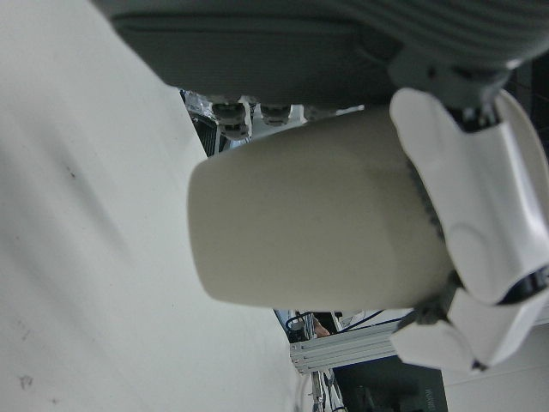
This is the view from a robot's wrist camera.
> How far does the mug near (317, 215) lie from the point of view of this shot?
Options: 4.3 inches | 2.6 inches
4.3 inches
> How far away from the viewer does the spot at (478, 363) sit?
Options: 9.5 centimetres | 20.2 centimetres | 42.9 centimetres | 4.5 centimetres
9.5 centimetres
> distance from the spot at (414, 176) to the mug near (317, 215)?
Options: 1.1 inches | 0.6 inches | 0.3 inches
1.1 inches
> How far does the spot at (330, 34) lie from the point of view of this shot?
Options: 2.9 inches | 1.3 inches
2.9 inches
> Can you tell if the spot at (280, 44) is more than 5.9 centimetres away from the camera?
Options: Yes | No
Yes
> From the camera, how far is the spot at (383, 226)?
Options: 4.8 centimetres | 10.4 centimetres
10.4 centimetres
